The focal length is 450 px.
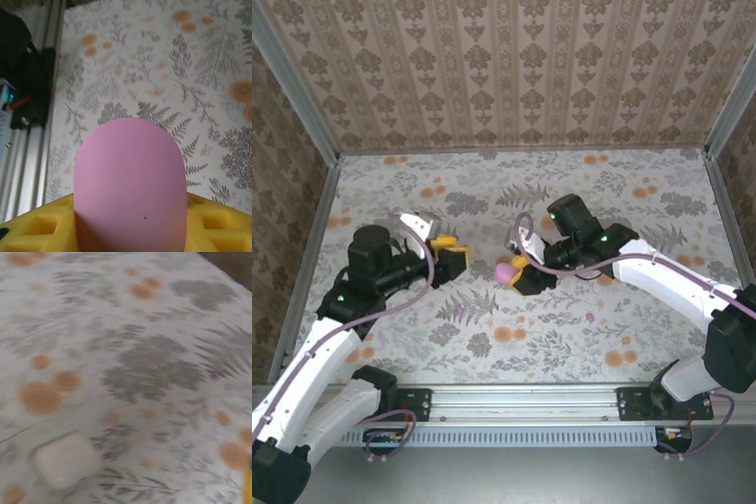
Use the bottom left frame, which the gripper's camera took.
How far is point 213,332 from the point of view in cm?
65.7

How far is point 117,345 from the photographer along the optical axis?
571 mm

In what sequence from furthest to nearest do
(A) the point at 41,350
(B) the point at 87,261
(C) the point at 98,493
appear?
(B) the point at 87,261
(A) the point at 41,350
(C) the point at 98,493

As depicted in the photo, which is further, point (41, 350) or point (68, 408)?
point (41, 350)

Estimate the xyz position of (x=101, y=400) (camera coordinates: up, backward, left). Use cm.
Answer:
(-2.5, -49.2, 2.7)

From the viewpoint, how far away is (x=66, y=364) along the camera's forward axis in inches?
20.36

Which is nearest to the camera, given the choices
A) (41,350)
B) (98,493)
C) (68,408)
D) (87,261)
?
(98,493)

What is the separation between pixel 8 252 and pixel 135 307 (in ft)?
0.65

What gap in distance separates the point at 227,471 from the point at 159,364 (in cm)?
16.6

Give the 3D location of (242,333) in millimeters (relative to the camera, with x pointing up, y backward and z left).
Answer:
(67, -680, -178)

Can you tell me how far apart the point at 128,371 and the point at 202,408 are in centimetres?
9.8

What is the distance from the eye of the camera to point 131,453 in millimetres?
449

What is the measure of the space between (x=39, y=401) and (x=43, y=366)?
5.5 centimetres

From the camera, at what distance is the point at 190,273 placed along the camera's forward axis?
0.78 metres

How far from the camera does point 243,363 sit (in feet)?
2.04

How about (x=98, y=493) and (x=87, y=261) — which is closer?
(x=98, y=493)

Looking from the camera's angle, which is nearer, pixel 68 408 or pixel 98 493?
pixel 98 493

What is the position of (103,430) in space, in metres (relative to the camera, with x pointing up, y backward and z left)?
(-0.054, -0.462, 0.023)

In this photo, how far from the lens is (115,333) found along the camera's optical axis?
0.59m

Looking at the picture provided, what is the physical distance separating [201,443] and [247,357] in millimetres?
205

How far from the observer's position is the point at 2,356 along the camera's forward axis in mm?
499

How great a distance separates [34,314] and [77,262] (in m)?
0.16

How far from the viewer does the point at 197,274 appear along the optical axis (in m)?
0.78
